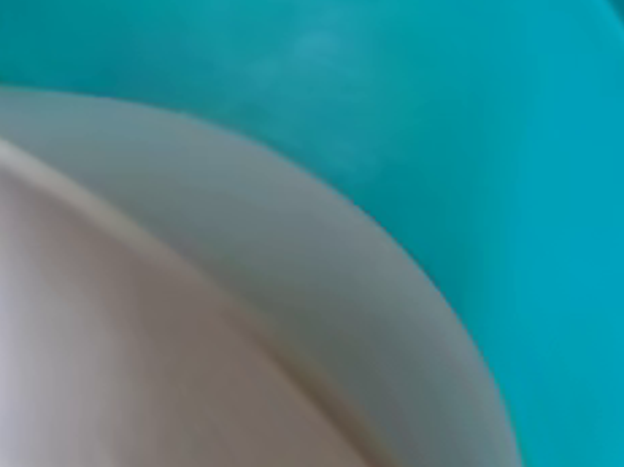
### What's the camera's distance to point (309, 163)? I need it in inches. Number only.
6.3

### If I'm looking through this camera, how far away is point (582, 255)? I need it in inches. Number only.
6.4

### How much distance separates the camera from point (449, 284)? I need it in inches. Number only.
6.3

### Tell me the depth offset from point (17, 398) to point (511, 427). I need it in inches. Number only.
1.4

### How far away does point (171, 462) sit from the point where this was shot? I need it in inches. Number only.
4.8

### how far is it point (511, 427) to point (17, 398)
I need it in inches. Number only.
3.3

